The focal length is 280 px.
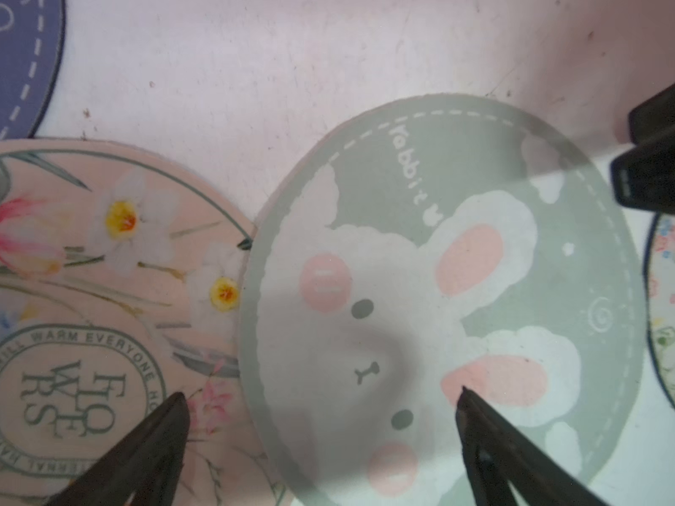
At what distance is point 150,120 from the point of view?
10.2 cm

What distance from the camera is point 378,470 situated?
0.118m

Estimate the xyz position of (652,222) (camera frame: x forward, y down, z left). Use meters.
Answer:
(0.137, -0.013, -0.140)

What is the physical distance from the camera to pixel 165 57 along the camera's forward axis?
0.102 metres

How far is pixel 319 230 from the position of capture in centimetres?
11.2

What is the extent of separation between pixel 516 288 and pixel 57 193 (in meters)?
0.183

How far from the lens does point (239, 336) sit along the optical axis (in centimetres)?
10.7

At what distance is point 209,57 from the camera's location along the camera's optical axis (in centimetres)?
10.5

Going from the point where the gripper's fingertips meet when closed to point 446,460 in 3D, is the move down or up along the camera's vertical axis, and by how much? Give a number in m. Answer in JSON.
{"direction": "down", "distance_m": 0.032}

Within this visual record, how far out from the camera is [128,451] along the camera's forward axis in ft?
0.220

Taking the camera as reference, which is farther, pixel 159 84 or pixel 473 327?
pixel 473 327

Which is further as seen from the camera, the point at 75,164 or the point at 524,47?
the point at 524,47

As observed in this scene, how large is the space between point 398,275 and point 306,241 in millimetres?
40

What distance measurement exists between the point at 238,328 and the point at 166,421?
0.035 metres

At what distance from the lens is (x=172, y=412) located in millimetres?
84

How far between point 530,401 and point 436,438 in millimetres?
44

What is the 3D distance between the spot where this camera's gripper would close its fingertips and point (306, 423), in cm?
2.4

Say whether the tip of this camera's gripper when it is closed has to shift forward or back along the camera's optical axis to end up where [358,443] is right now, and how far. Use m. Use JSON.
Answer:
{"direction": "forward", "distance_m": 0.021}

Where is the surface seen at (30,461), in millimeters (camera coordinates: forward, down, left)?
(97, 71, 112)

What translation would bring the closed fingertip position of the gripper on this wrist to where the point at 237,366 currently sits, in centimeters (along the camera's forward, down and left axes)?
(1.2, -0.8, 3.2)

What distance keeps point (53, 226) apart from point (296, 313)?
93mm

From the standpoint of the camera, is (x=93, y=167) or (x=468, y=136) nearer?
(x=93, y=167)

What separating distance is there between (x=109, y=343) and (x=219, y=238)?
5.4 cm

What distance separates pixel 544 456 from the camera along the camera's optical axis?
2.76 inches

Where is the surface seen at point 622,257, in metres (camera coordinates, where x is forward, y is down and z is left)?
(0.134, 0.002, -0.125)
